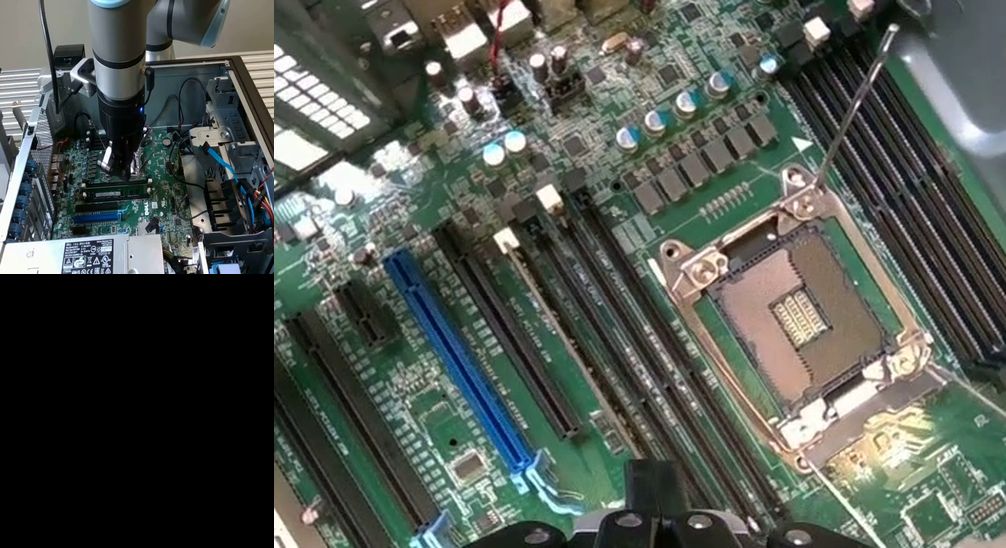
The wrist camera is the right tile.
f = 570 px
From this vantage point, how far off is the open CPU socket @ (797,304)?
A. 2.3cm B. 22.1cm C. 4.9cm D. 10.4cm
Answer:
B.
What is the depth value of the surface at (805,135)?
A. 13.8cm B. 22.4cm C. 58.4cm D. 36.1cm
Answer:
B.
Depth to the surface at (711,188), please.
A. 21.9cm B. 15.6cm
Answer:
A.
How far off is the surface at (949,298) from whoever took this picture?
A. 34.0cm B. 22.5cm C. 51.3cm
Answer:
B.
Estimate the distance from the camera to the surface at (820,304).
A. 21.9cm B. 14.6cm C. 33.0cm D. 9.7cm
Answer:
A.
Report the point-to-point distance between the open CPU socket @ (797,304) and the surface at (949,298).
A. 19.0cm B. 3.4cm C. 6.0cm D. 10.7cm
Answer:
C.
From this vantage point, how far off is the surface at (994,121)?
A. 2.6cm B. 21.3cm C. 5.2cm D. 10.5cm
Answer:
B.
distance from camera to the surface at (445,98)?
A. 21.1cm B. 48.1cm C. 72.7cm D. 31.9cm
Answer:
A.
